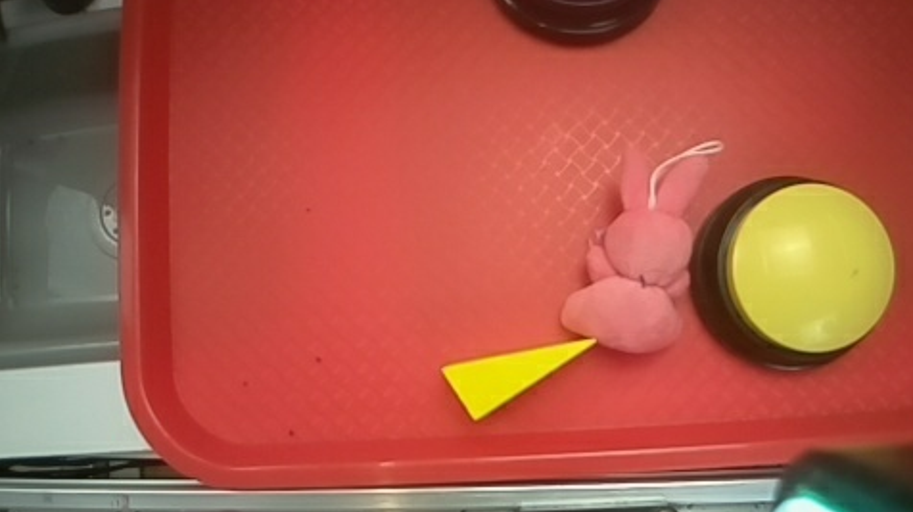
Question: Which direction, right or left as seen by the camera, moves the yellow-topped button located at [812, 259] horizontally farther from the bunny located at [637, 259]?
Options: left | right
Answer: right

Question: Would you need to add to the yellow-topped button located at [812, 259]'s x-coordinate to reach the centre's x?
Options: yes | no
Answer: no

